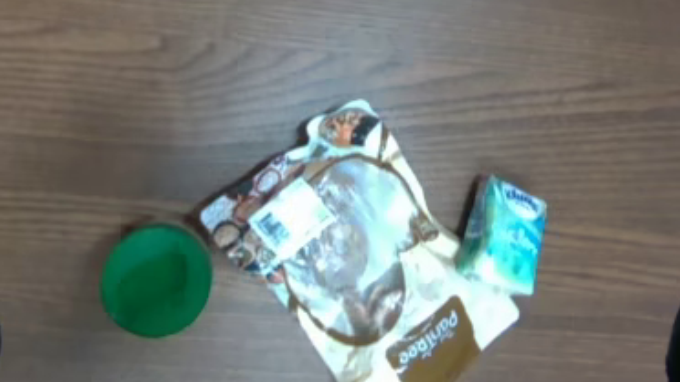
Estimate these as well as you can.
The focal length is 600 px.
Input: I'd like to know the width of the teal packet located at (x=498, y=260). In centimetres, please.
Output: 5.4
